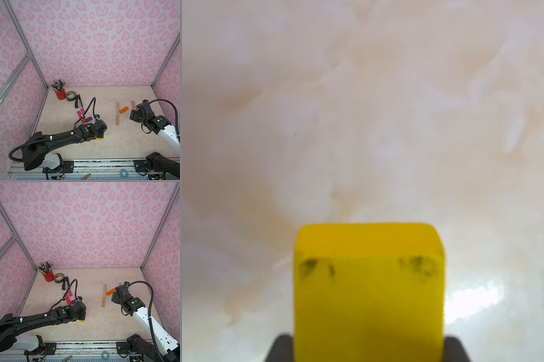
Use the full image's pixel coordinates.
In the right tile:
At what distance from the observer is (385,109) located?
0.611 feet

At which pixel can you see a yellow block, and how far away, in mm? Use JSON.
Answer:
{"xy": [369, 285], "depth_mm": 87}

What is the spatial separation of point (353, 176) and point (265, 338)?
68mm

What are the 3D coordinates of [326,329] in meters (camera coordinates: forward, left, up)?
(0.088, 0.007, -0.025)

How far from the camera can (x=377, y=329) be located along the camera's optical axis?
8.8 cm

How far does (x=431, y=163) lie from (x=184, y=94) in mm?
105

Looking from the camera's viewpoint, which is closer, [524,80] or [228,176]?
[228,176]

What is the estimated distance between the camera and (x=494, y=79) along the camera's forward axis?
0.645 ft

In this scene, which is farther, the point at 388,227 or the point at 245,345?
the point at 245,345

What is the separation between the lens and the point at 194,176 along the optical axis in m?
0.172

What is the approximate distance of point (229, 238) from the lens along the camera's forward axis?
0.176 m

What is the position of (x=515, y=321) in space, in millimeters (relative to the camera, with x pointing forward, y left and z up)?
(207, -68, -57)

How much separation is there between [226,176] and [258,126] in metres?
0.022

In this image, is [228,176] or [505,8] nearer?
[228,176]

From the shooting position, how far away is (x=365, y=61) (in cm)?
18.3

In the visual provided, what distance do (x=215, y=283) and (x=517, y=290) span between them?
130mm

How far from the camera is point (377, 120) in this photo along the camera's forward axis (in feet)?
0.610

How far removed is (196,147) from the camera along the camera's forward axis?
0.561ft
